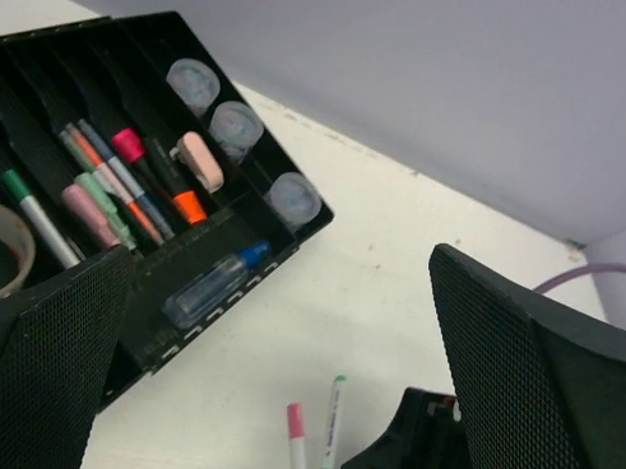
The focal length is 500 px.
Prompt: State the lateral offset of the blue cap located at [255, 255] with respect to the gripper tips. Round it. Spell it out.
Response: Four centimetres to the left

Prompt: What advance is still needed to bring the fingertips level with the blue cap located at [255, 255]? Round it. Spell it out.
Response: Twenty-two centimetres

